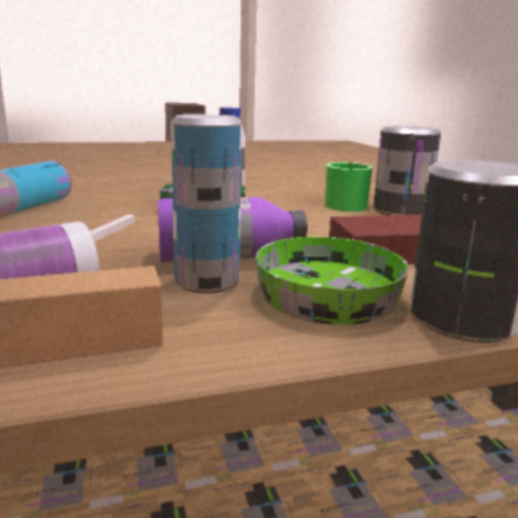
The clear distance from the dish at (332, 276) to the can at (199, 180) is 15 mm.
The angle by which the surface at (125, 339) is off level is 90°.
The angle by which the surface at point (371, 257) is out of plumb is 9°.
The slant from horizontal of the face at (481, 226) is 90°.
